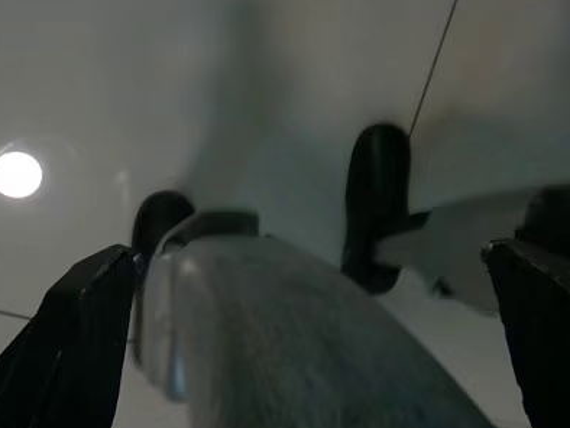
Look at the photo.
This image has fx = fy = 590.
- Between pixel column 266, row 391 and pixel column 443, row 64, which is nearer the lens?
[1] pixel column 266, row 391 [2] pixel column 443, row 64
- 1
- Depth reading at pixel column 408, row 172?
[1] 130.9 centimeters [2] 32.1 centimeters [3] 64.8 centimeters [4] 15.9 centimeters
- 3
- Compute the depth of pixel column 363, row 153 in camera coordinates.
[1] 33.1 centimeters [2] 63.2 centimeters
- 2
